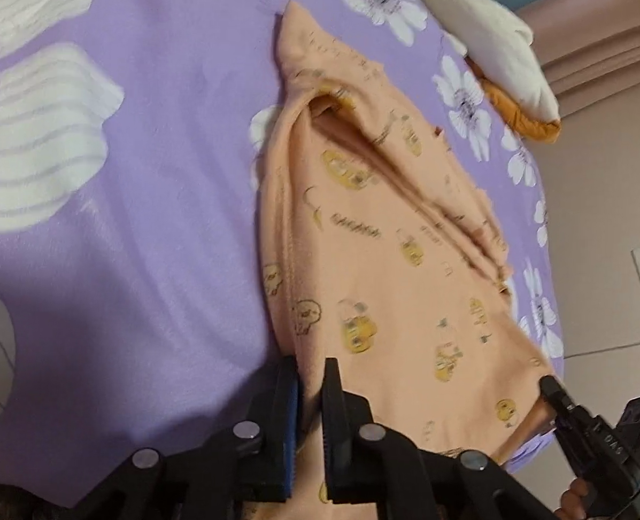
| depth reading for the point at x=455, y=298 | 9.5 inches |
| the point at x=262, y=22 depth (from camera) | 8.1 inches |
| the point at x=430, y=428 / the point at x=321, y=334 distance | 4.3 inches |
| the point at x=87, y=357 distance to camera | 2.9 inches |
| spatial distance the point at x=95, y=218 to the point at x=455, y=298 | 9.5 inches |
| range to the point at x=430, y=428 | 6.6 inches |
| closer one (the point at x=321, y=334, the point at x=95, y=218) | the point at x=95, y=218 |
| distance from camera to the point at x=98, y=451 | 2.6 inches |
